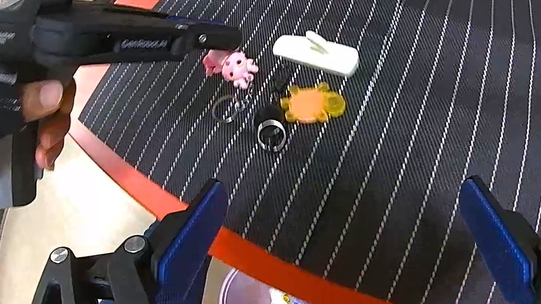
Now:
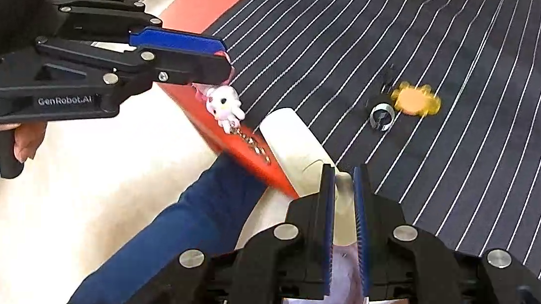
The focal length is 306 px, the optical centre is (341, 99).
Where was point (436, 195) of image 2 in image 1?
[353, 225]
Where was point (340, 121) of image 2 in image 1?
[229, 148]
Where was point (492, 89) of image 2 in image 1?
[418, 64]
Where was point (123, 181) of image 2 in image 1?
[105, 231]
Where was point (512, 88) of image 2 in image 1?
[446, 56]
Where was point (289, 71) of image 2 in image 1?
[177, 99]
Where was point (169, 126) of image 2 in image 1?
hidden
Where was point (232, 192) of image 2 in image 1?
hidden
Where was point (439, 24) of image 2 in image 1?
out of view
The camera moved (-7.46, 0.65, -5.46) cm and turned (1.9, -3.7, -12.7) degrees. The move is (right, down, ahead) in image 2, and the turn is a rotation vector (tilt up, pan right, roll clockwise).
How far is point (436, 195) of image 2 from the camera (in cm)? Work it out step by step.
Same point in image 1: (353, 225)
Lens distortion: too large to triangulate
Depth ≈ 22.6 cm
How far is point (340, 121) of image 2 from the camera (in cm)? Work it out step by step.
Same point in image 1: (229, 148)
Lens distortion: too large to triangulate
Depth ≈ 26.9 cm
